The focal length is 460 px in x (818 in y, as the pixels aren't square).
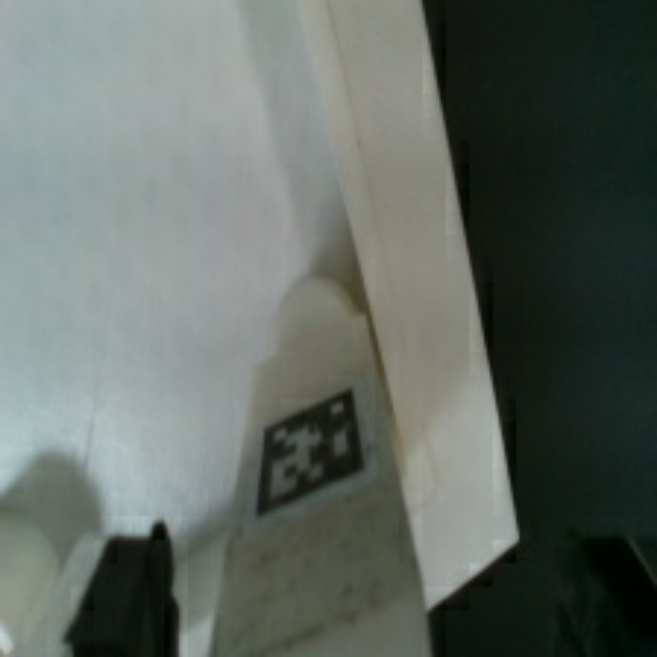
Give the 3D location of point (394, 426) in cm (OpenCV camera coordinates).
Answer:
(1.7, 1.7, 13.1)

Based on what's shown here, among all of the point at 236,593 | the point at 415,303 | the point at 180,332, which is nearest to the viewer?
the point at 236,593

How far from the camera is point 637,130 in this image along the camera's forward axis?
0.483ft

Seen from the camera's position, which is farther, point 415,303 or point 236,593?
point 415,303

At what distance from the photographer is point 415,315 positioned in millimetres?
124

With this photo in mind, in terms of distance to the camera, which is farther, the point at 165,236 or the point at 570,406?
the point at 570,406

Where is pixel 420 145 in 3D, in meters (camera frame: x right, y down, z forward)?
(0.022, -0.025, 0.115)

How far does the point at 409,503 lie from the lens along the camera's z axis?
0.134m

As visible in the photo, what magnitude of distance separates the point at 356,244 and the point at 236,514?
2.04 inches

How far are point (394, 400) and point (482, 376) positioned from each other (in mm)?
25

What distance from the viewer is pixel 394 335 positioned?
0.124 meters

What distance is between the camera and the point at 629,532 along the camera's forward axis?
17.5 centimetres

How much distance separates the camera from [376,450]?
84mm

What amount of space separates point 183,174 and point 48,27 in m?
0.041

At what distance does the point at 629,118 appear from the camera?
14.6 centimetres

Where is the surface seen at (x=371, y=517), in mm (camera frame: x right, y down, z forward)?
(6, 17, 74)

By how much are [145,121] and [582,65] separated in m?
0.131

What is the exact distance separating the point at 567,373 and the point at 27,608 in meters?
0.179

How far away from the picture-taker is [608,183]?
0.150 m

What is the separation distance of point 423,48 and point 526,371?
0.081 meters

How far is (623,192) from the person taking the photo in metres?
0.150

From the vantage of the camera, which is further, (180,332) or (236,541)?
(180,332)

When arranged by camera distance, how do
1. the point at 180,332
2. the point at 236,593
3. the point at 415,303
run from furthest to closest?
1. the point at 180,332
2. the point at 415,303
3. the point at 236,593
